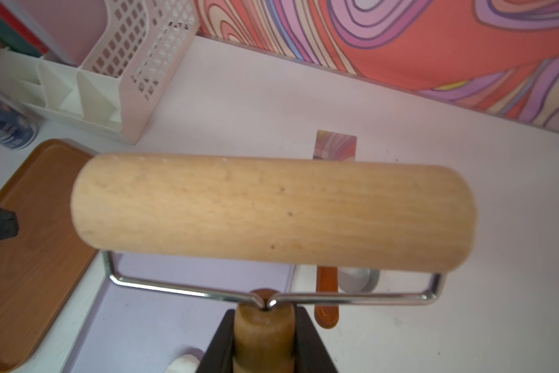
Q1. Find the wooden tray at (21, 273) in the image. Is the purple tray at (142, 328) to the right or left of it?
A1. right

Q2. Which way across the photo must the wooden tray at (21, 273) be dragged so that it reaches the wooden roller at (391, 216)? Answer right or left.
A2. right

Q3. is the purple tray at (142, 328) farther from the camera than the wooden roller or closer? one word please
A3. farther

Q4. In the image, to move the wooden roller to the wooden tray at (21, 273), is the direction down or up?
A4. down

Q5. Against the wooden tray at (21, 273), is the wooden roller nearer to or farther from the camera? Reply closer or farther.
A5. closer

